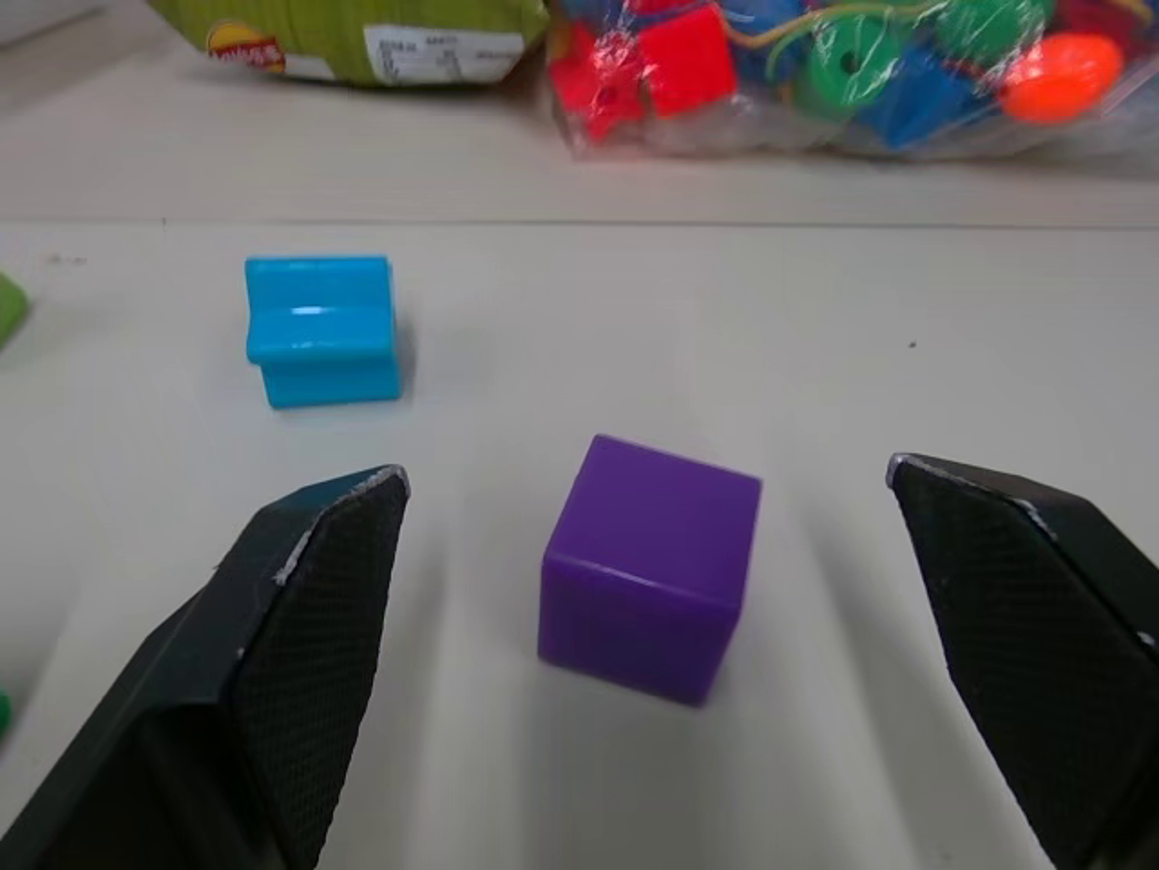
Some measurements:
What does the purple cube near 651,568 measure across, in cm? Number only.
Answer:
2.8
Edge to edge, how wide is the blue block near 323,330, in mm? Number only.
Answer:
31
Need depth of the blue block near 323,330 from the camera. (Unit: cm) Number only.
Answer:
15.1
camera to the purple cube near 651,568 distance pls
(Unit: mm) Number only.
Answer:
101
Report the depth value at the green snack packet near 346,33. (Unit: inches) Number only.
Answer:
11.0
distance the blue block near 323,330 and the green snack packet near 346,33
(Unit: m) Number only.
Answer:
0.190
